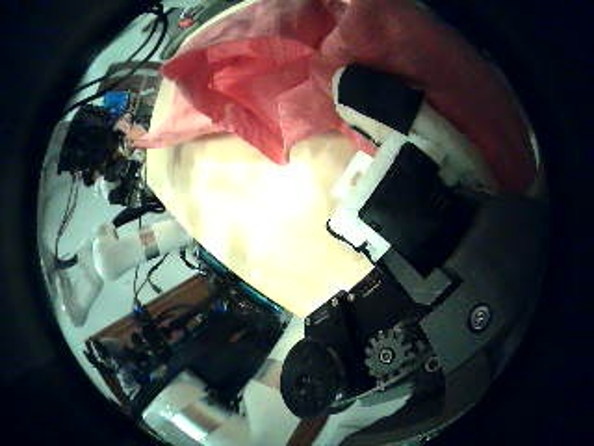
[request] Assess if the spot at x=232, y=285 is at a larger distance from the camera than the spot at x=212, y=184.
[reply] Yep
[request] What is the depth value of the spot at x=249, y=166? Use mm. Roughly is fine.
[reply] Approximately 176 mm.
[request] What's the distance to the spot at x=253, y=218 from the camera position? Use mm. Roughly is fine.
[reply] The spot at x=253, y=218 sits about 195 mm away.
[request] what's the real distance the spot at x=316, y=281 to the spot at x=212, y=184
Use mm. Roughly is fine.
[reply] Close to 227 mm.
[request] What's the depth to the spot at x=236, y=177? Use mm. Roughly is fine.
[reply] I'd estimate 191 mm.
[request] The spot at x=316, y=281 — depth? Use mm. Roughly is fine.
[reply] 175 mm or so.
